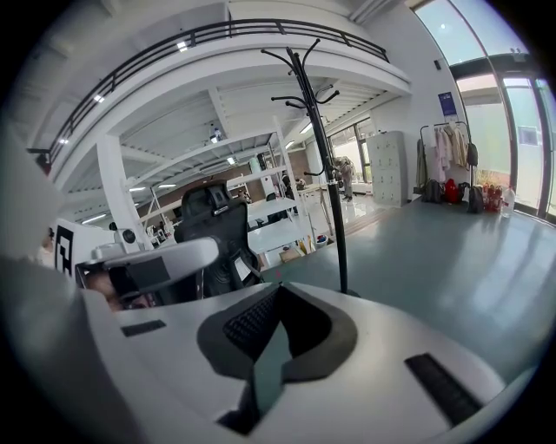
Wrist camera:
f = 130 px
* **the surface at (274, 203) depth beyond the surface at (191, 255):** 157 centimetres
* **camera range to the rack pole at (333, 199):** 62 centimetres
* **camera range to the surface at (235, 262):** 82 centimetres
